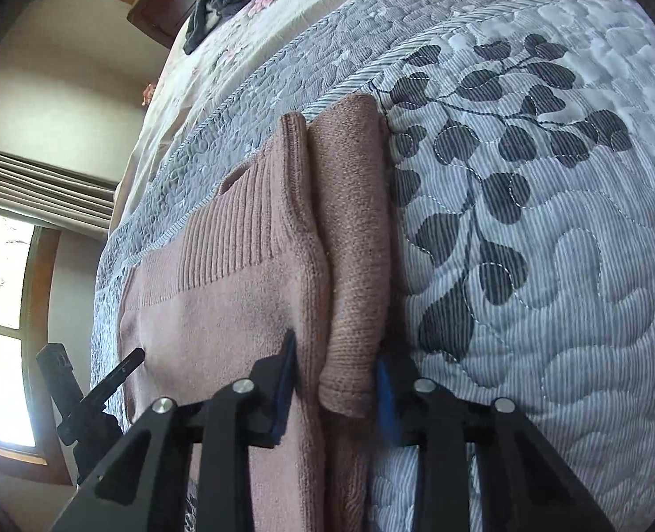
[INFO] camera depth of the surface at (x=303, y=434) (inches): 3.8
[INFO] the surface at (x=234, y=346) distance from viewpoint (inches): 6.0
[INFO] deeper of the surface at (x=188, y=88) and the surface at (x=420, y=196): surface at (x=188, y=88)
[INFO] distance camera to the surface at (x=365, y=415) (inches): 3.7
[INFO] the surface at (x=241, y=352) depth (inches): 5.8
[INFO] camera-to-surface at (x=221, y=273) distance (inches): 6.6
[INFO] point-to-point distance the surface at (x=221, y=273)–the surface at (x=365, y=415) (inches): 4.9
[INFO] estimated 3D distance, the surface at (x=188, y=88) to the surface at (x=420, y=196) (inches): 26.7
